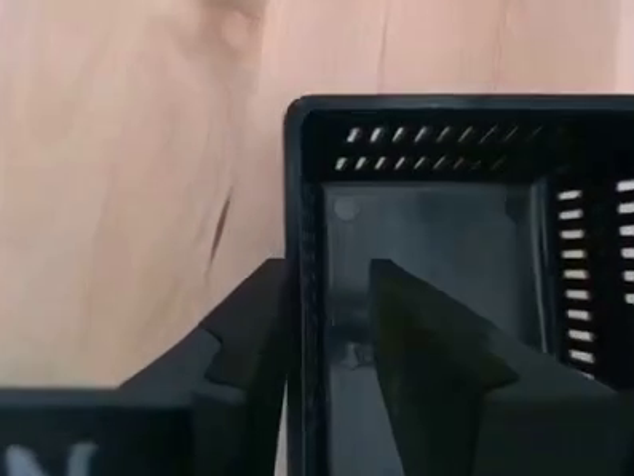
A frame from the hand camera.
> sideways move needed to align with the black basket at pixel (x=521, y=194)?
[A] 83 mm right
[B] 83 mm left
A
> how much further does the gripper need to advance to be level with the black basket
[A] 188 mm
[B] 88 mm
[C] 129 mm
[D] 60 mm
B
